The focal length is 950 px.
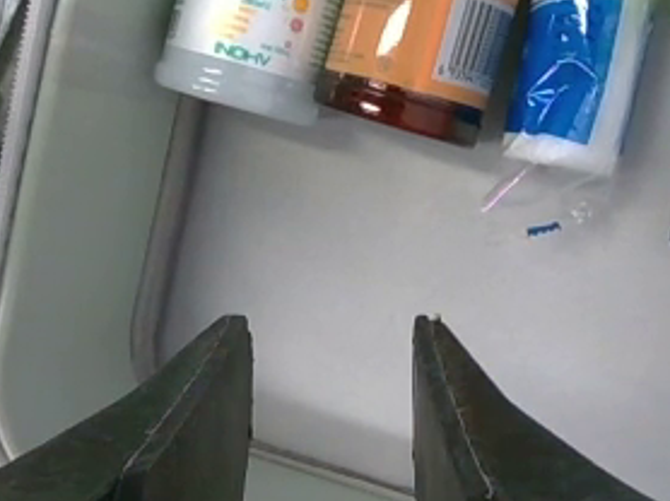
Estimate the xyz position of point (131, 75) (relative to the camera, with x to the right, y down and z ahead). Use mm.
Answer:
(-54, -46, 250)

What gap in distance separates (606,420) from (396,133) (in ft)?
0.327

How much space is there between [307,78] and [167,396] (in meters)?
0.153

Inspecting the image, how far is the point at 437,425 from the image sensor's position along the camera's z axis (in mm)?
105

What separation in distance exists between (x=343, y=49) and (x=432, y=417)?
0.149 meters

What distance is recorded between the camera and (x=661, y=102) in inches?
9.85

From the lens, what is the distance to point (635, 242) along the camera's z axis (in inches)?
10.04

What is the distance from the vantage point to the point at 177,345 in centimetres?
29.6

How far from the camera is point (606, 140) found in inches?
9.12

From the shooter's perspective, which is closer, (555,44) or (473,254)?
(555,44)

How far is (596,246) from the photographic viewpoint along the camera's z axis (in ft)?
0.847

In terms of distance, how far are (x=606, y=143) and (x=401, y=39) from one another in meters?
0.057

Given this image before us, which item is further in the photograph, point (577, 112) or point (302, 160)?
point (302, 160)

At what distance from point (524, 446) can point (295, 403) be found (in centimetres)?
19.9

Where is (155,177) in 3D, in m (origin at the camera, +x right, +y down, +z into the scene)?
(-0.052, -0.022, 0.277)

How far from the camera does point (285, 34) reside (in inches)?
9.46

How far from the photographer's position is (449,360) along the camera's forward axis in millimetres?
121

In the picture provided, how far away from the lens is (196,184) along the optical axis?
28.9 cm

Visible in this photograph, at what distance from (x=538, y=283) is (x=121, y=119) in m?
0.122

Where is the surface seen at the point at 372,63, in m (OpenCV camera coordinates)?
(0.009, -0.046, 0.233)

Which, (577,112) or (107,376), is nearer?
(577,112)
